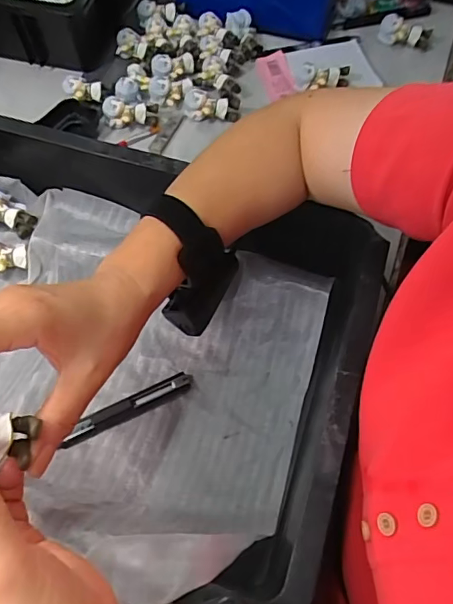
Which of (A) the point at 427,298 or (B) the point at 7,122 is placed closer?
(A) the point at 427,298

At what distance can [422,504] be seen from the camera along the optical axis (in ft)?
0.838

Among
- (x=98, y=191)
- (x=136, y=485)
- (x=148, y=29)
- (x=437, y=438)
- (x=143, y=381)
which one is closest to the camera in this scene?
(x=437, y=438)

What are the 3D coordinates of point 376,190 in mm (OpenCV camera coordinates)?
(95, -71, 310)

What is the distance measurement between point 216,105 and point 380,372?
1.271ft

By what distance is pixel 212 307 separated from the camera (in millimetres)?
375

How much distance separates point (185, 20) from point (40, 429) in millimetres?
539

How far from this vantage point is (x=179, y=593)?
266 mm

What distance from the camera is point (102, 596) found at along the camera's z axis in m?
0.224

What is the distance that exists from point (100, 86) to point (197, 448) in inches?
16.79

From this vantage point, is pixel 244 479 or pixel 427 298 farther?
pixel 244 479

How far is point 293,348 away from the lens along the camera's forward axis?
42.0cm

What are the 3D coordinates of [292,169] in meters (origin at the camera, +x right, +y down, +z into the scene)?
(0.047, -0.096, 0.352)

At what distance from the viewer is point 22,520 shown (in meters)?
0.258

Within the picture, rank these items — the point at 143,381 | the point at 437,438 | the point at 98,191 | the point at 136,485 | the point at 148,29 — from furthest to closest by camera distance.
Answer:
the point at 148,29, the point at 98,191, the point at 143,381, the point at 136,485, the point at 437,438

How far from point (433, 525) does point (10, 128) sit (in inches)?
18.44

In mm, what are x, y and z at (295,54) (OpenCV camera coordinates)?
(81, -294, 578)

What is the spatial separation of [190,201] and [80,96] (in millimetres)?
309

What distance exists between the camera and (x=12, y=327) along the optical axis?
0.802ft

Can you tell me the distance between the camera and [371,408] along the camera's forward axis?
29.5cm

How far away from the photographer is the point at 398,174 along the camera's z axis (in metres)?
0.289

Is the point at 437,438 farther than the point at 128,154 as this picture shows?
No

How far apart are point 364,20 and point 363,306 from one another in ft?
1.429
